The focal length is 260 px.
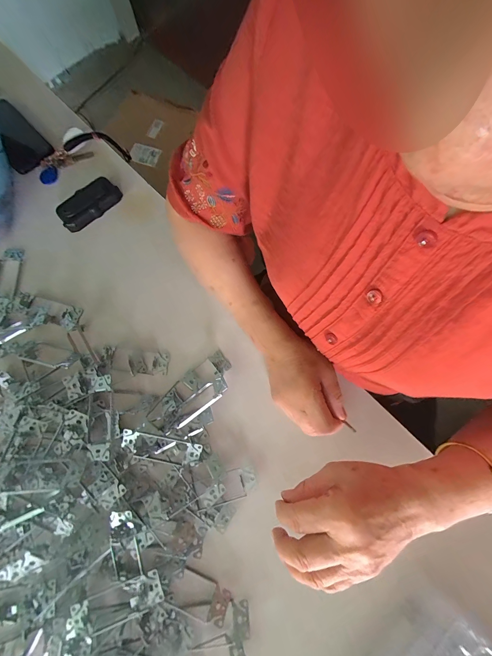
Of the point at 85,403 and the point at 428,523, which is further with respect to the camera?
the point at 85,403

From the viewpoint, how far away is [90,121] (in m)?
1.490

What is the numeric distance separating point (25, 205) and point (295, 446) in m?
0.604

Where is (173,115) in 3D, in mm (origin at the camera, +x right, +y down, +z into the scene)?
(-264, -778, 949)

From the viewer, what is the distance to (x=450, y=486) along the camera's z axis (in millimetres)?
245

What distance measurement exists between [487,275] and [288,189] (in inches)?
6.40

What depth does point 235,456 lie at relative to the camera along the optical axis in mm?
357

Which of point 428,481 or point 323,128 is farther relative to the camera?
point 428,481

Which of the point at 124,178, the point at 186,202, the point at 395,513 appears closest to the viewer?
the point at 395,513

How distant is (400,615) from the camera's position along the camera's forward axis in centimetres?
32.6

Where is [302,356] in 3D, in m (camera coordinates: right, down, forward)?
(0.073, 0.037, 0.334)

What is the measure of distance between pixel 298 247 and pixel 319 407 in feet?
0.612

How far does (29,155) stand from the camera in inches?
21.69

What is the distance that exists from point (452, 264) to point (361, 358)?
10.9 centimetres

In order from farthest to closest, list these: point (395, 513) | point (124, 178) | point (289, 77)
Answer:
1. point (124, 178)
2. point (395, 513)
3. point (289, 77)

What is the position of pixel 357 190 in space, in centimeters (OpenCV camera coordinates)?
(8.3, -10.3, 19.3)

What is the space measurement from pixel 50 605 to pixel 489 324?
52.9cm

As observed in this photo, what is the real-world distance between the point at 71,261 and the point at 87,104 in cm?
159.4

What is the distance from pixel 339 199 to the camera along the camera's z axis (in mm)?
206

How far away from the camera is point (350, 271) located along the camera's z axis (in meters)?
0.225

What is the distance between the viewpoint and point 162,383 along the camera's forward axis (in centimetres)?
39.0

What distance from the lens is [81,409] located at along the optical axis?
1.195 ft

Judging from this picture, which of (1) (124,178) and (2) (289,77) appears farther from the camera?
(1) (124,178)
